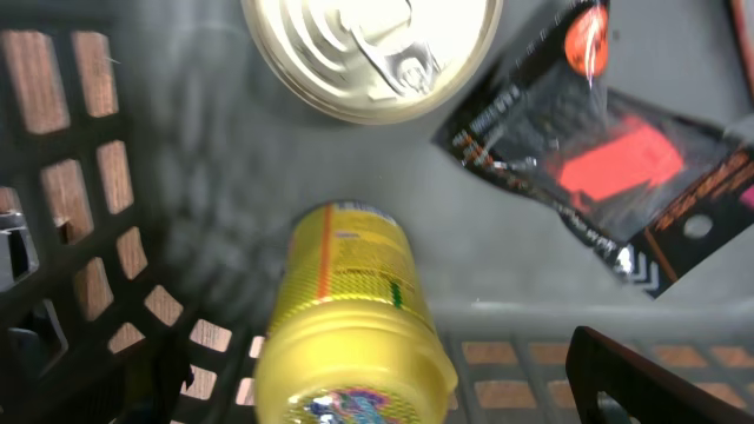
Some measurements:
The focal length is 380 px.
**Question:** How would you describe where the yellow-lidded tub at (x=355, y=366) is, relative to the fingers, on all three gripper axes? Use a full sentence.
**Answer:** For the tool tip to get to the yellow-lidded tub at (x=355, y=366), move it 0.2 inches left, 0.1 inches down and 0.1 inches back.

**Question:** Is the gap between the fingertips and the tin can at (x=372, y=58) smaller than 1.7 inches? True or false?
**Answer:** false

